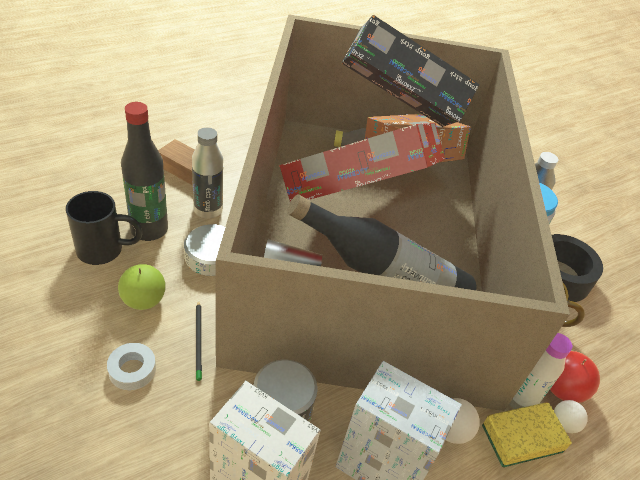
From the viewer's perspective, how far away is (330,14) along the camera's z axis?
5.246ft

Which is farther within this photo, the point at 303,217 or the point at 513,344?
the point at 303,217

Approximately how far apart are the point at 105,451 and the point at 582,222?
2.933 feet

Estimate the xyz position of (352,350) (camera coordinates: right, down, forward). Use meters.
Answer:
(0.041, 0.140, 0.781)

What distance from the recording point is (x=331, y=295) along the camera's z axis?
0.708 metres

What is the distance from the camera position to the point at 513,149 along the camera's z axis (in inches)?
37.15

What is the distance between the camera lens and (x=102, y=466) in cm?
73.0

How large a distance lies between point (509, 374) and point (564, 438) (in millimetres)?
115

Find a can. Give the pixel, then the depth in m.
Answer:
[203, 248], 0.940 m

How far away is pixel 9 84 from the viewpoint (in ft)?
4.019

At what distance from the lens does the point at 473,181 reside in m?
1.156

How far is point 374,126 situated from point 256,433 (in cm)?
59.2

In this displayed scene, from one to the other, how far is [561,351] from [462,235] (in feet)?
1.161

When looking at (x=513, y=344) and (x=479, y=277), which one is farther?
(x=479, y=277)

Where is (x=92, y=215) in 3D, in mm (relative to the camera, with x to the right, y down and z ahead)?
(-350, -38, 950)

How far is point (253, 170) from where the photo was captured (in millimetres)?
799

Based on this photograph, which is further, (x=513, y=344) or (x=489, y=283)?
(x=489, y=283)

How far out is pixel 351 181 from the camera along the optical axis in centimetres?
86.1
